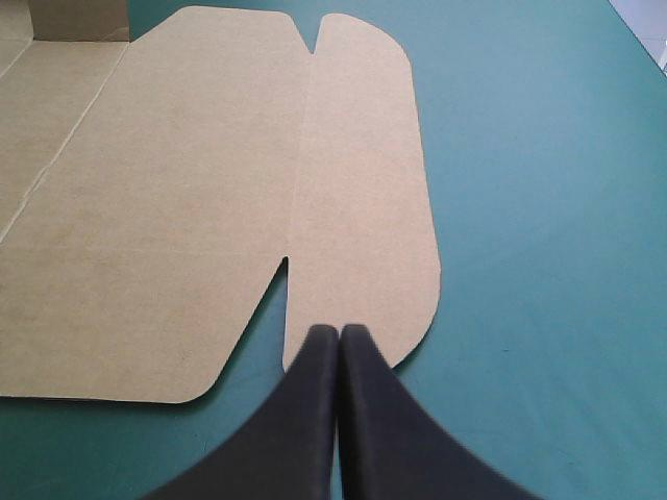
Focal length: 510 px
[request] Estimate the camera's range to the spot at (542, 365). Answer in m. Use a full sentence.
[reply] From the lens, the spot at (542, 365) is about 0.296 m away.
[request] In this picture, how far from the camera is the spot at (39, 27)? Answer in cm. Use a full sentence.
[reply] The spot at (39, 27) has a depth from the camera of 51.0 cm.
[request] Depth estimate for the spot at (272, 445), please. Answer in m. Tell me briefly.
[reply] The spot at (272, 445) is at a depth of 0.072 m.
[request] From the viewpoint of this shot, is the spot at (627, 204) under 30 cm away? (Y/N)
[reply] N
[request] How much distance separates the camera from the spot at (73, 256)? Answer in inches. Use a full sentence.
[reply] The spot at (73, 256) lies at roughly 13.0 in from the camera.
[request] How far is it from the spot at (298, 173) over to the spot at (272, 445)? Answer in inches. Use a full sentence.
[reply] The direct distance between the spot at (298, 173) and the spot at (272, 445) works out to 13.3 in.
